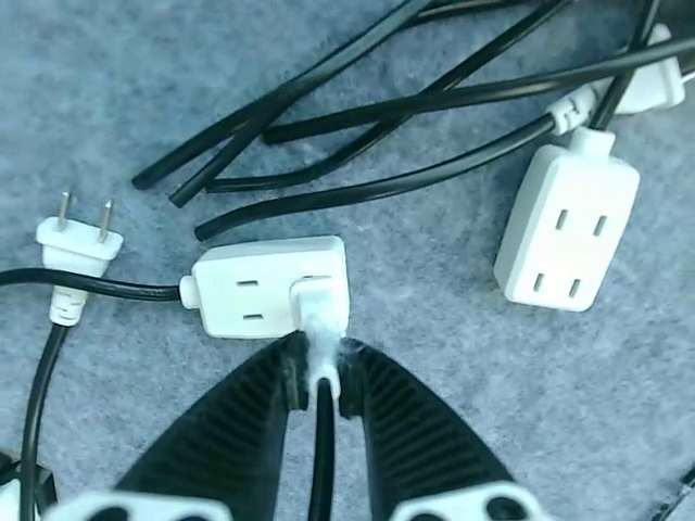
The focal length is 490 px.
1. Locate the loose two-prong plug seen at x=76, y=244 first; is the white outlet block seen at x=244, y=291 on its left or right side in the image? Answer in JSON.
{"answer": "right"}
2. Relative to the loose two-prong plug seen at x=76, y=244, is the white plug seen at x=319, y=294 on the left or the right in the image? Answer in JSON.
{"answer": "right"}
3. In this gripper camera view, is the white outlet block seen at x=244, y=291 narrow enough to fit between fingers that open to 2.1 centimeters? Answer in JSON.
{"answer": false}
